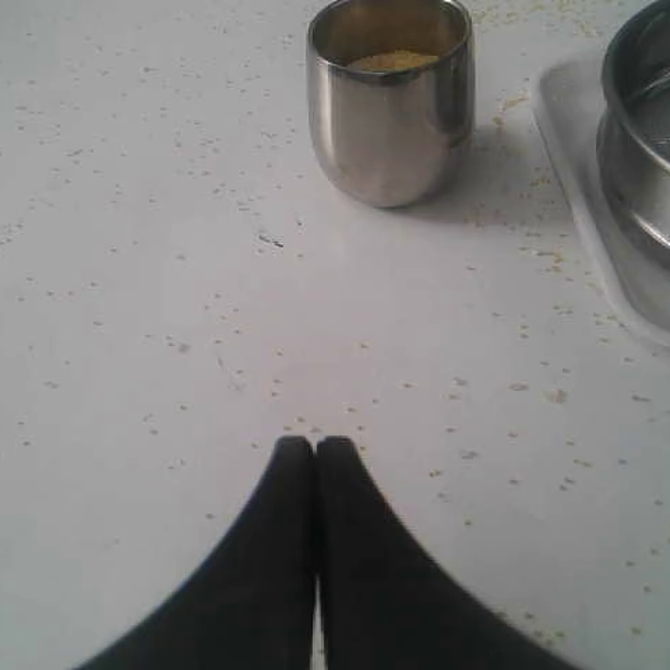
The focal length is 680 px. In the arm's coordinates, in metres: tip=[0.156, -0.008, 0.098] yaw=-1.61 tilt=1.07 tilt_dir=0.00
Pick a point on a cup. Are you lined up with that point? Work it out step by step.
Cup: pixel (391, 131)
Spot straight below the gripper: (334, 655)
Gap right in the image ≈ 0.030 m
Gap up in the image ≈ 0.177 m
Image right, in the arm's axes = (cos(yaw), sin(yaw)) = (cos(-1.61), sin(-1.61)) = (-0.039, -0.999)
Image up, in the arm's axes = (-sin(yaw), cos(yaw)) = (0.999, -0.039)
Move = gap right × image right + gap up × image up = 0.030 × (-0.039, -0.999) + 0.177 × (0.999, -0.039) = (0.176, -0.037) m
Target = tip + move = (0.156, -0.008) + (0.176, -0.037) = (0.332, -0.045) m
Length of the move = √(0.176² + (-0.037)²) = 0.180 m
Lined up (within 0.02 m)? 0.180 ≥ 0.02, so no
